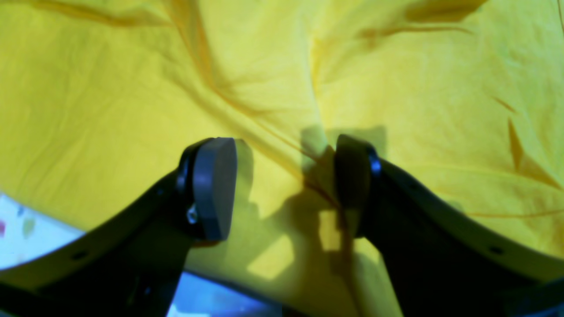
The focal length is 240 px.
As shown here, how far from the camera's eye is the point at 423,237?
0.213ft

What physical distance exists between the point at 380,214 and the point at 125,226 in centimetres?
7.8

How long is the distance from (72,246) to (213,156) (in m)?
0.043

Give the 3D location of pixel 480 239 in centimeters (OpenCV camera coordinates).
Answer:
(4.5, 1.8, 5.5)

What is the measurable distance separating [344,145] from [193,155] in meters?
0.062

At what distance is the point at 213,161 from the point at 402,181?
62 millimetres

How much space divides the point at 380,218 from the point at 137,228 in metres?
0.074

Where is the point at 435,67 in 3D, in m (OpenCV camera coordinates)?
(0.102, -0.061, 0.161)

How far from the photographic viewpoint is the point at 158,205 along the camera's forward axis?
0.071m

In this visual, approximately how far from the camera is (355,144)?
9.5 centimetres

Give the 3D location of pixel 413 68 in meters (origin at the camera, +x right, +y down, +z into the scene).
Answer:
(0.087, -0.061, 0.160)

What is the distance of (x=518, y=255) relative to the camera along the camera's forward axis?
0.161 ft

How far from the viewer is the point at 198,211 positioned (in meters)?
0.082

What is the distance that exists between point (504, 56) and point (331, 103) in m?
0.131

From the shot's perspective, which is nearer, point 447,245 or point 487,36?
point 447,245

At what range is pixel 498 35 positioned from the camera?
0.530 ft

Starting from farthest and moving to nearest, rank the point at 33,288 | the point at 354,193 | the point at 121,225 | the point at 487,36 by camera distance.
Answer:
the point at 487,36, the point at 354,193, the point at 121,225, the point at 33,288

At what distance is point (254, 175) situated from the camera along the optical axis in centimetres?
12.4

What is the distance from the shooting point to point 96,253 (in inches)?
2.08

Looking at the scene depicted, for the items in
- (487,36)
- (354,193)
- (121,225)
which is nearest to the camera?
(121,225)

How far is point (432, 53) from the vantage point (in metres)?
0.162

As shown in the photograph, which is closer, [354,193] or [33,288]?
[33,288]
